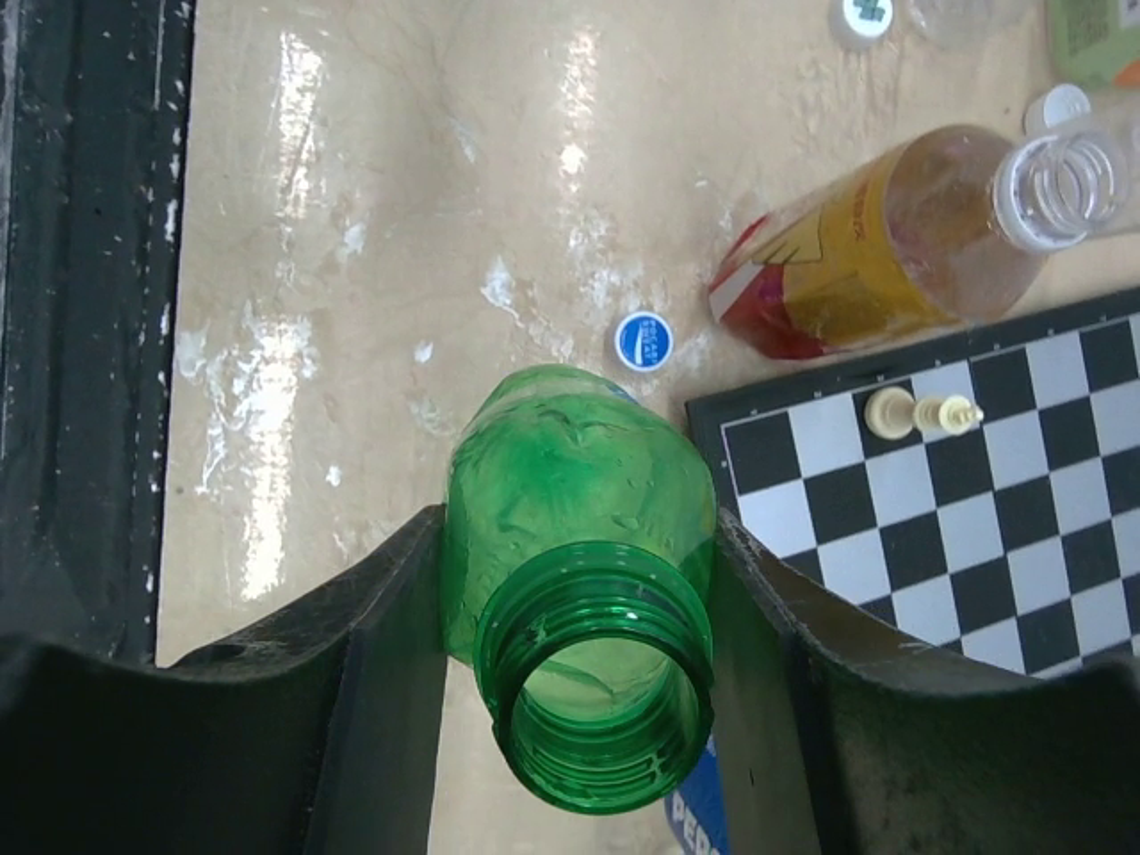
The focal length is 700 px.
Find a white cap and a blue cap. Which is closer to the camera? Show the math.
White cap: pixel (1066, 102), depth ~ 37.8 cm
Blue cap: pixel (643, 339), depth ~ 33.4 cm
Compare the depths: 33.4 < 37.8
Closer to the camera: blue cap
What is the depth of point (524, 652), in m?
0.10
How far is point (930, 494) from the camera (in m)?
0.36
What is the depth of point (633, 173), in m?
0.34
